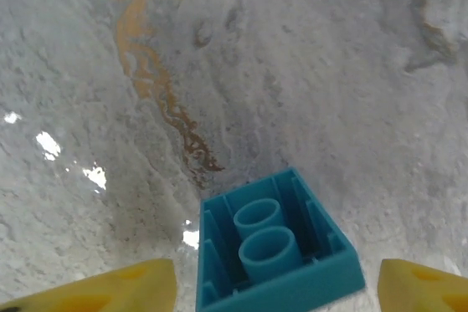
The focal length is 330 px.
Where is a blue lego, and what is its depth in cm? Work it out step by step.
Pixel: (278, 259)
Edge pixels: (197, 280), (335, 223)
Span in pixels = sqrt((335 - 197)^2 + (280 - 223)^2) = 149 px
Actual span ≈ 3.1 cm
Depth = focal length * actual span / span in pixels = 330 * 3.1 / 149 = 6.9 cm
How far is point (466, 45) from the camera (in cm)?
10.3
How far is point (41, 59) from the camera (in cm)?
8.3
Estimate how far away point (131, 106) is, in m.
0.090
